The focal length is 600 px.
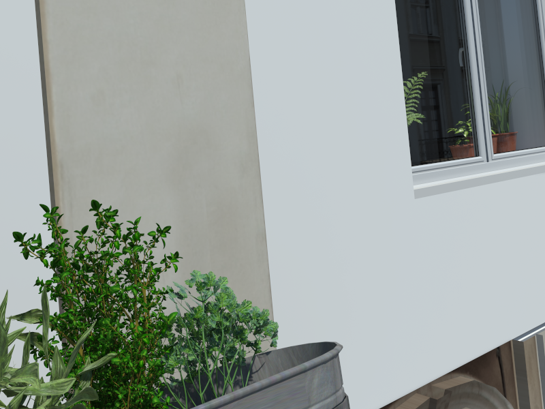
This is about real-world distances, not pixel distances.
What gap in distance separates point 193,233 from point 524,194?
2.00 metres

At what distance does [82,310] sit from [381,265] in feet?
6.06

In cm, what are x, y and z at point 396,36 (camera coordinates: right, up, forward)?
(51, 68, 241)

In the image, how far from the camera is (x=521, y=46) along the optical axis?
10.9 feet

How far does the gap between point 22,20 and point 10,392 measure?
48.7 inches

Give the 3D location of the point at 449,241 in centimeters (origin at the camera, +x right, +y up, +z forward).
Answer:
(76, -15, 264)

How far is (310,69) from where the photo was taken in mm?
2102

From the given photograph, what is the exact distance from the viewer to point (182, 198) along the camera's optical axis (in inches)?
65.7

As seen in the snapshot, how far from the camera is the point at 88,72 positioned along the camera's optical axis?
4.85 feet

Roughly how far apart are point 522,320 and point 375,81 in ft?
4.81

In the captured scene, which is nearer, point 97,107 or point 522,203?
point 97,107

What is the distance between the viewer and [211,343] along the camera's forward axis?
0.69 meters

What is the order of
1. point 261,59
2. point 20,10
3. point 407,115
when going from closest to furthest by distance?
point 20,10
point 261,59
point 407,115

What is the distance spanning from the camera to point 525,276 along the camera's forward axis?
9.97 feet

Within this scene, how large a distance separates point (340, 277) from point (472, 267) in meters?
0.83

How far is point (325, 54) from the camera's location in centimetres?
215

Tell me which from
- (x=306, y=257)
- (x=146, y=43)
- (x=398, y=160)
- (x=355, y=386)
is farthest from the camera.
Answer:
(x=398, y=160)

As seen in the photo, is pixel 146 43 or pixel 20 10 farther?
pixel 146 43

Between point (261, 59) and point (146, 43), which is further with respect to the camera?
point (261, 59)

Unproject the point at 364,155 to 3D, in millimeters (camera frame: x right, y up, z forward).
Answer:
(347, 188, 2286)

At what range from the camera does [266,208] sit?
1980mm

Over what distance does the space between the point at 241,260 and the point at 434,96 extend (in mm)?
1468

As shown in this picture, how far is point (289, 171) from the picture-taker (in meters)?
2.04
